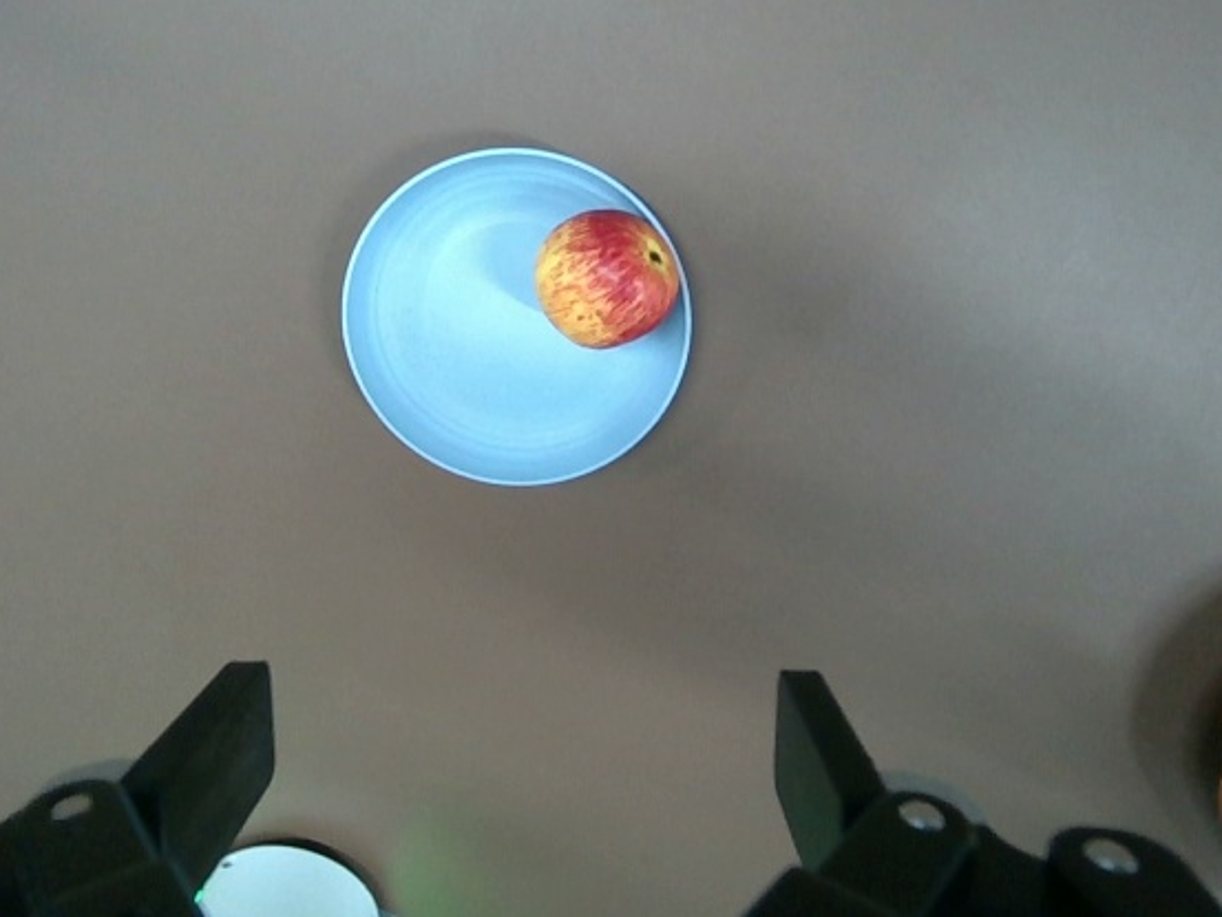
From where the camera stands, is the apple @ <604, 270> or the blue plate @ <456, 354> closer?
apple

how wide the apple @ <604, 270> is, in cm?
7

